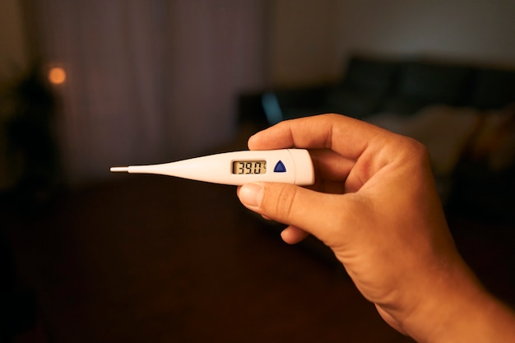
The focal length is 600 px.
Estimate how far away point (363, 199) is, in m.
0.347
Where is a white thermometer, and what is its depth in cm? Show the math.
Position in the image: (238, 167)
Edges: (111, 170), (312, 165)
Apparent span = √((312 − 111)² + (170 − 165)²) = 201 px
Physical span ≈ 12.6 cm
Depth = focal length × physical span ÷ apparent span = 600 × 12.6 ÷ 201 = 37.6 cm
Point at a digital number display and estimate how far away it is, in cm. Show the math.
Position in the image: (249, 167)
Edges: (233, 167), (266, 166)
Apparent span = √((266 − 233)² + (167 − 166)²) = 33 px
Physical span ≈ 2.1 cm
Depth = focal length × physical span ÷ apparent span = 600 × 2.1 ÷ 33 = 38.2 cm
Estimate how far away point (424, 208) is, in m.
0.354
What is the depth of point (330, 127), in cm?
40.2
